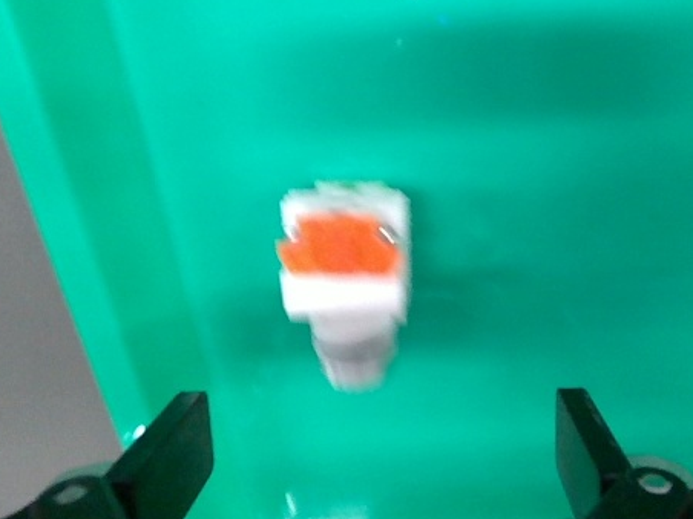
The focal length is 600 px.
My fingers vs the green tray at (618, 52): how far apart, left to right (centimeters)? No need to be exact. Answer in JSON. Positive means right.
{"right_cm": 7}
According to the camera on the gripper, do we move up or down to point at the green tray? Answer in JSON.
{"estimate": "up"}
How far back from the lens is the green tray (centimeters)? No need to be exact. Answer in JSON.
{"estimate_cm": 18}
